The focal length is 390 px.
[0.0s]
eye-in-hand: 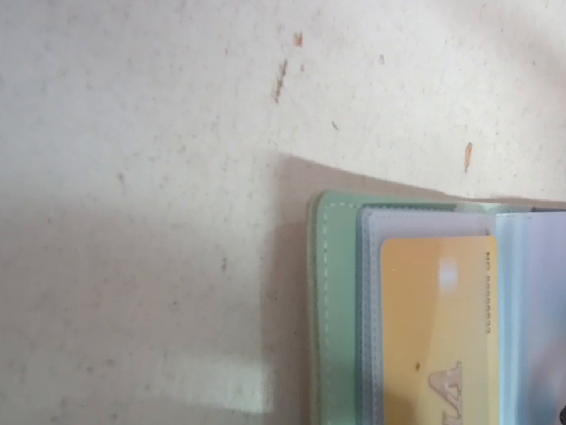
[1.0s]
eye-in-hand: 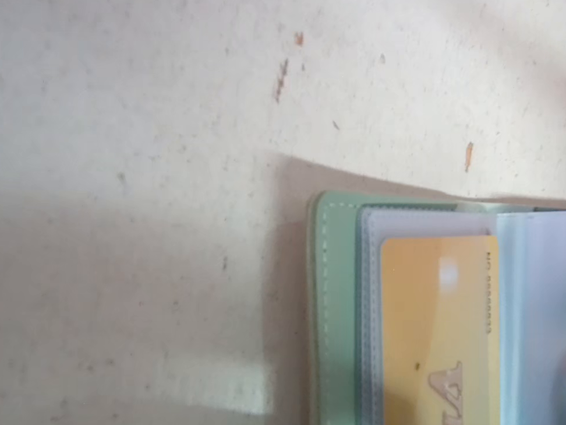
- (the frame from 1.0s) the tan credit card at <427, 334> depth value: 0.096 m
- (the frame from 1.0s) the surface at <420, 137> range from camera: 0.114 m
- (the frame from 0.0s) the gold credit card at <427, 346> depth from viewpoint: 0.096 m
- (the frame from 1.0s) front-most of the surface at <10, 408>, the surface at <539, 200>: the surface at <10, 408>
